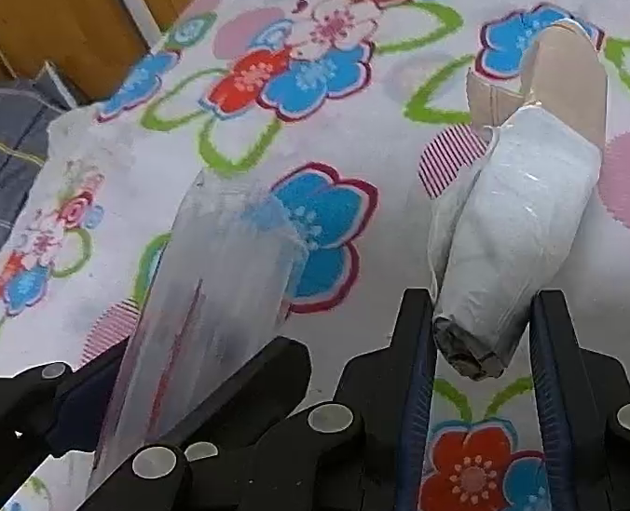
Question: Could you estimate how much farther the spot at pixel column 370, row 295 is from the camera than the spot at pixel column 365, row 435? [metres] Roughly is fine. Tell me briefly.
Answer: 0.16 m behind.

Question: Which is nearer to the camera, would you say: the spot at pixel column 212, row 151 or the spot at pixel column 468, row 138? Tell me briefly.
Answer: The spot at pixel column 468, row 138, I think.

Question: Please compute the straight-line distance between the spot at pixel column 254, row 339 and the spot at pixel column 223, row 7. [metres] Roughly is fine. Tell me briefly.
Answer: 0.39 m

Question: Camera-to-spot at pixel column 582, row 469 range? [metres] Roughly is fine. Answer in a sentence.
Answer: I'd say 0.07 m.

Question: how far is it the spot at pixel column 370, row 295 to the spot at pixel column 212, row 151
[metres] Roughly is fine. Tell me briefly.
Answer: Roughly 0.15 m.

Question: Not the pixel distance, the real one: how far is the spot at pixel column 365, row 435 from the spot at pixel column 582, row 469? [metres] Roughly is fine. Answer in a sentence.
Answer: That's roughly 0.03 m.

